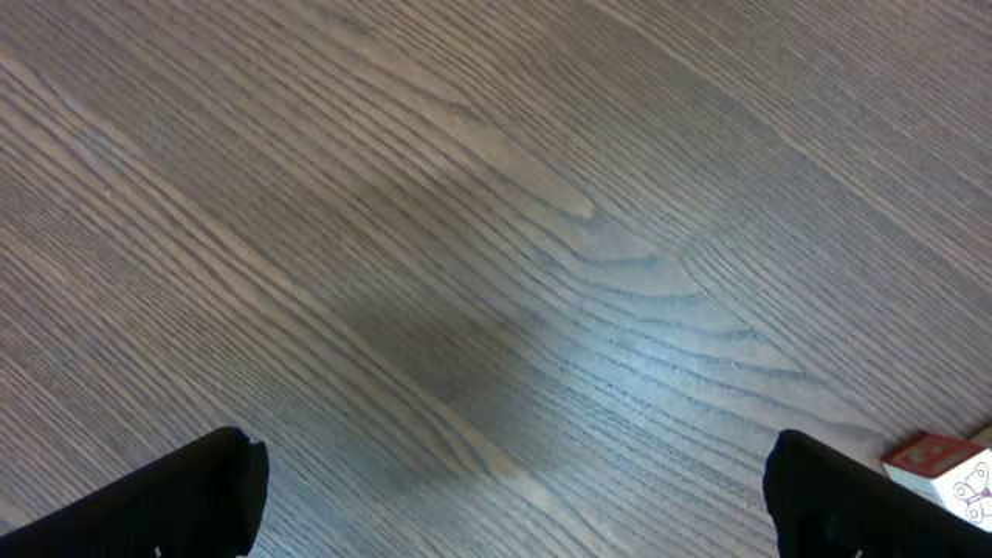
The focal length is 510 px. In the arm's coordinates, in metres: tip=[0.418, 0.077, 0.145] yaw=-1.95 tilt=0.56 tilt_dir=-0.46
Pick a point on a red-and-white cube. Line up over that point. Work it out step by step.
Red-and-white cube: pixel (938, 465)
Where the gripper would land: (480, 379)
Error right in the picture ≈ 0.205 m
Error up in the picture ≈ -0.036 m
Picture right, in the arm's axes = (cos(yaw), sin(yaw)) = (cos(-1.95), sin(-1.95)) = (-0.370, -0.929)
Picture up, in the arm's axes = (-sin(yaw), cos(yaw)) = (0.929, -0.370)
Move = error right × picture right + error up × picture up = 0.205 × (-0.370, -0.929) + (-0.036) × (0.929, -0.370) = (-0.109, -0.177) m
Target = tip + move = (0.418, 0.077) + (-0.109, -0.177) = (0.309, -0.100) m
Length of the move = √((-0.109)² + (-0.177)²) = 0.208 m
Already lined up (within 0.02 m)? 0.208 ≥ 0.02, so no
